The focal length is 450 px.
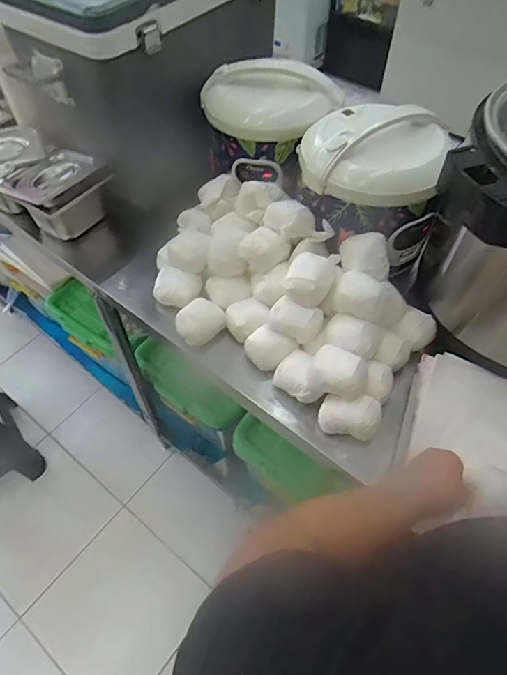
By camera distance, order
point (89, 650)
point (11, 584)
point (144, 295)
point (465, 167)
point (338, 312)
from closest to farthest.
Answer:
point (465, 167) < point (338, 312) < point (144, 295) < point (89, 650) < point (11, 584)

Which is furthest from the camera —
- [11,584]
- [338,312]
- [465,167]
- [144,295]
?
[11,584]

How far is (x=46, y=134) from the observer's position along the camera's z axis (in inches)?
38.11

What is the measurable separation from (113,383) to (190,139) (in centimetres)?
95.4

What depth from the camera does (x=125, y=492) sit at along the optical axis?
1.55m

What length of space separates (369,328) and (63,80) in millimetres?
683

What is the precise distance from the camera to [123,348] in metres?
1.13

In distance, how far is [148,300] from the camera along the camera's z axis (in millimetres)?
813

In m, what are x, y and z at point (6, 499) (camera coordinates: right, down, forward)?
(-0.803, 0.527, 1.436)

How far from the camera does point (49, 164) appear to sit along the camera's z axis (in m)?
0.91

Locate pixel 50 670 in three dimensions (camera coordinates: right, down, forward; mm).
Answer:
(-549, 900, 1193)

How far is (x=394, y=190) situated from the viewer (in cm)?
67.5

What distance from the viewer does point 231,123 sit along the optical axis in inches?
33.11

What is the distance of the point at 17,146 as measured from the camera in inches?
37.91

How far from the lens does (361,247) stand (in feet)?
2.38

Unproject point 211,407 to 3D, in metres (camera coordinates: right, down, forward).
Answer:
(-0.109, 0.182, 1.167)

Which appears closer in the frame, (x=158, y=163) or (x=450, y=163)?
(x=450, y=163)

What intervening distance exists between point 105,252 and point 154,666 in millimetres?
1132

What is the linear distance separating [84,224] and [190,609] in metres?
1.10

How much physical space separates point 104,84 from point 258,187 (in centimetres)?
32.7

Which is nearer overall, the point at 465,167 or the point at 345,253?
the point at 465,167

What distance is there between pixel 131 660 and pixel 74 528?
454mm
